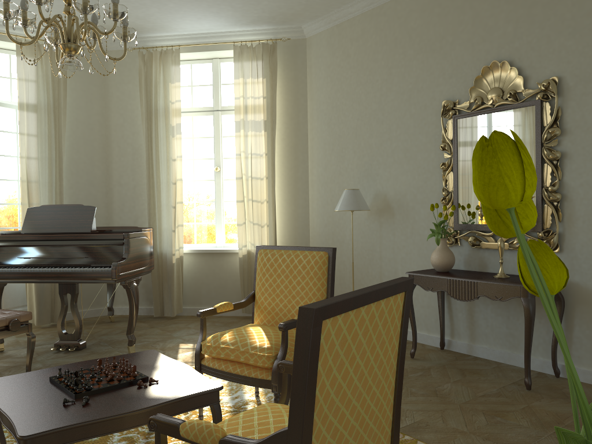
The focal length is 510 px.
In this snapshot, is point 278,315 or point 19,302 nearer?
point 278,315

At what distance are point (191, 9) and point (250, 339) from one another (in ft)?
13.7

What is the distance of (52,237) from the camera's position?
4.81 m

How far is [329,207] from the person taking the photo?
242 inches

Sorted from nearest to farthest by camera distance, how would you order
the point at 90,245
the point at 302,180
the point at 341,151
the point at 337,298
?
the point at 337,298, the point at 90,245, the point at 341,151, the point at 302,180

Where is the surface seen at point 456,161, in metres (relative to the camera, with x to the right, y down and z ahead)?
(1.46, -0.55, 4.66)

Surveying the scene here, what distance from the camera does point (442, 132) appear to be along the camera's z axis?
15.8 ft

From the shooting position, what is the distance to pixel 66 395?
2.38 m

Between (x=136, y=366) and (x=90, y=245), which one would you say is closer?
(x=136, y=366)

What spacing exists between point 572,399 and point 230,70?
6.90 metres

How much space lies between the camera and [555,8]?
397cm

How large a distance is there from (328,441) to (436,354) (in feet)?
11.5

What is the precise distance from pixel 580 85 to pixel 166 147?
180 inches

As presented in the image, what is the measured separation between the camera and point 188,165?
6973 mm

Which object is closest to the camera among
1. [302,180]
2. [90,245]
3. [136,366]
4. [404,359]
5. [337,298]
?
[337,298]

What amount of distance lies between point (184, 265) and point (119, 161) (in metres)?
1.63

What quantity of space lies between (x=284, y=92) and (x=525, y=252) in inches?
250

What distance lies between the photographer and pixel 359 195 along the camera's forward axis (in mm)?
5307

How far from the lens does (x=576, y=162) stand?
3.88 m

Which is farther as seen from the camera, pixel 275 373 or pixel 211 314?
pixel 211 314

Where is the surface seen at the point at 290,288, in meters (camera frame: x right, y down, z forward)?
(-0.04, 0.45, 3.44)

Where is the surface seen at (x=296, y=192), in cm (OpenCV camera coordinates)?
(1, -38, 647)

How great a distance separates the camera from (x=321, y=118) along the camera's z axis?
20.4 feet
